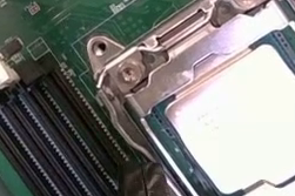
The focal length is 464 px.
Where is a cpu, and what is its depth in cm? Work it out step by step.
Pixel: (256, 114)
Edges: (217, 74), (286, 180)
Span in pixels = √((286 − 217)² + (180 − 74)²) = 126 px
True span ≈ 4.3 cm
Distance from the camera = focal length × true span ÷ span in pixels = 464 × 4.3 ÷ 126 = 15.8 cm
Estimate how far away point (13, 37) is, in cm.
17.0
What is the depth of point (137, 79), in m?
0.157
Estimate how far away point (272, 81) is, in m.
0.149
